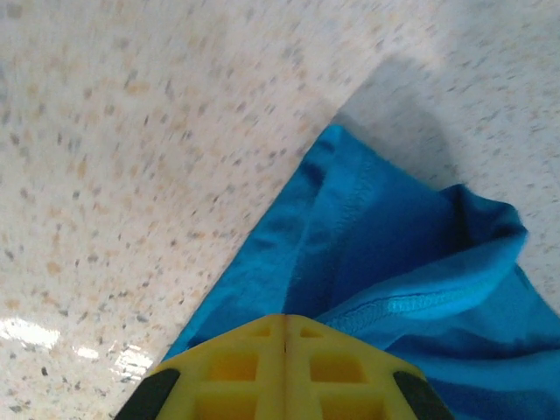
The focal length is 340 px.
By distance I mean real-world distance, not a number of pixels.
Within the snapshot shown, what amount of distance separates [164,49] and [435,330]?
0.582ft

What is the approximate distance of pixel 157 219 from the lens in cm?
12.7

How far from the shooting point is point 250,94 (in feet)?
0.43

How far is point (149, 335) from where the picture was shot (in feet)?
0.44

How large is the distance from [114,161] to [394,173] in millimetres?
113

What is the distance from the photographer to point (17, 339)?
0.12 meters

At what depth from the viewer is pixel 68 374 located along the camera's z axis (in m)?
0.13

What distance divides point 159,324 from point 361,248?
90 millimetres

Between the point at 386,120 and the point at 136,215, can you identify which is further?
the point at 386,120

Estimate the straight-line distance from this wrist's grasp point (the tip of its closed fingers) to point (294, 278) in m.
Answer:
0.05

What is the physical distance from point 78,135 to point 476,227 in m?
0.16

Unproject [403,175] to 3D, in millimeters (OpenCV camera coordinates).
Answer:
(56, -15, 153)

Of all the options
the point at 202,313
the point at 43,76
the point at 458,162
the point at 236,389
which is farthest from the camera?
the point at 458,162

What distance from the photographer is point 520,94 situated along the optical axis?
0.18 meters

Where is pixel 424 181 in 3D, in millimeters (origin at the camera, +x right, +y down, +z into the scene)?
(71, -14, 167)

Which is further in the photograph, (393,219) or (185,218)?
(393,219)

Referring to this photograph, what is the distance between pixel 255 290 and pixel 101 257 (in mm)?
60

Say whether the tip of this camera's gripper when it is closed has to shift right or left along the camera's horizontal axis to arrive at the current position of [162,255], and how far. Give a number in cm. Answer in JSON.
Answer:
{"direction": "left", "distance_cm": 4.6}

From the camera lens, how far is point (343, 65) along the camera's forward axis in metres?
0.14

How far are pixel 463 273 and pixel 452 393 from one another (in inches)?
4.58

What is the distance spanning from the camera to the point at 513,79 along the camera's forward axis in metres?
0.17

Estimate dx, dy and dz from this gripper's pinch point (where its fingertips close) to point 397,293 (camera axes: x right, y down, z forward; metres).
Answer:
(0.036, -0.008, 0.014)

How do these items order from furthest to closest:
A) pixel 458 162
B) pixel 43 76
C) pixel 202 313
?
1. pixel 458 162
2. pixel 202 313
3. pixel 43 76

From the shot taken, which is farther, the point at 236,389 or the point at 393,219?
the point at 393,219

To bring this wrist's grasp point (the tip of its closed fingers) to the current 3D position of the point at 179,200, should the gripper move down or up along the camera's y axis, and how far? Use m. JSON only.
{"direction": "up", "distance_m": 0.038}

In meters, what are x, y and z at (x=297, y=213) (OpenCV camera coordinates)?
(0.007, 0.002, 0.143)

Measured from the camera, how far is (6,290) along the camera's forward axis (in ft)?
0.38
